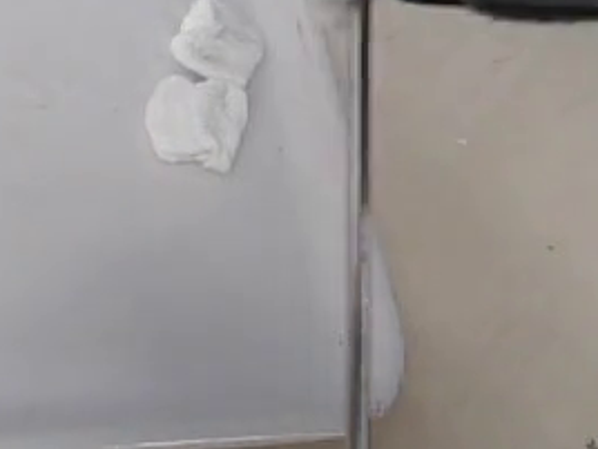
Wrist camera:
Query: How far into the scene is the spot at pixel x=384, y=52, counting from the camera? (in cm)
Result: I'd say 38.5 centimeters.
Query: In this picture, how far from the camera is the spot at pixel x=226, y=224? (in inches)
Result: About 12.3 inches from the camera.
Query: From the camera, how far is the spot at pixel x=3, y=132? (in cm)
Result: Maybe 28.9 centimeters.
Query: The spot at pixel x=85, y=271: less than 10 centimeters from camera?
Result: nope
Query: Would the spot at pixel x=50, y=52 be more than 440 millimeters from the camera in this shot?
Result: nope
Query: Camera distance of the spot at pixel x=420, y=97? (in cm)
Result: Looks like 38.3 centimeters.
